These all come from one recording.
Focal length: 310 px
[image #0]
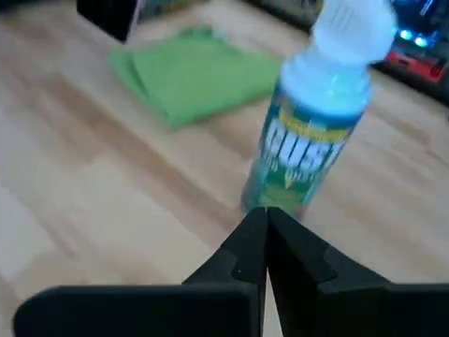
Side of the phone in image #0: left.
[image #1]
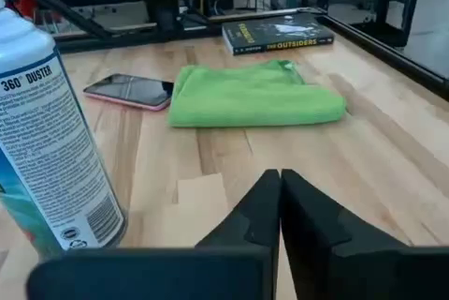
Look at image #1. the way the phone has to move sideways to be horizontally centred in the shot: right.
